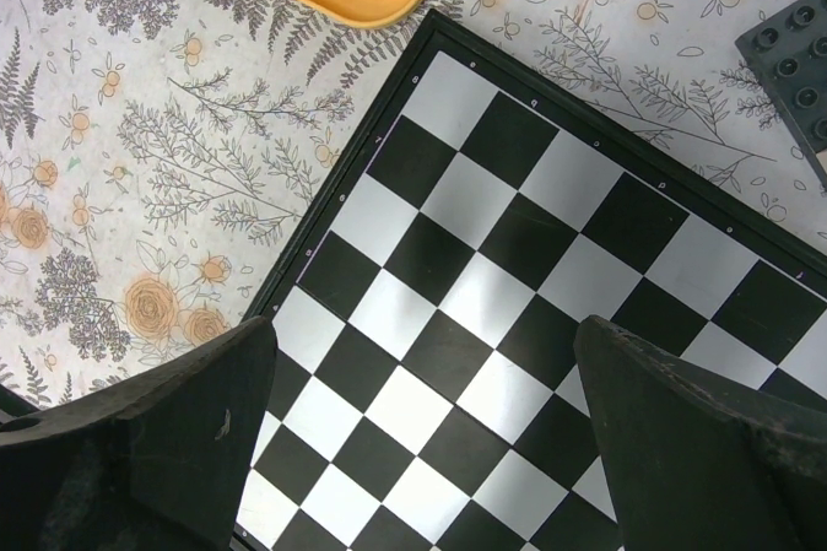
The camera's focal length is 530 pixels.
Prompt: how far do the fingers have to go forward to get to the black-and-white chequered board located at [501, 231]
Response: 98 millimeters

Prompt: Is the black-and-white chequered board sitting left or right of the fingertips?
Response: right

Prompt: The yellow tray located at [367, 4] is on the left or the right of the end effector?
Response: left

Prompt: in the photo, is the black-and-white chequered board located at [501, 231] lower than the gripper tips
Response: no

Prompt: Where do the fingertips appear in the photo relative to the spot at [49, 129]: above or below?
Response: below

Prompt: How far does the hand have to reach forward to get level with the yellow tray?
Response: 207 millimeters

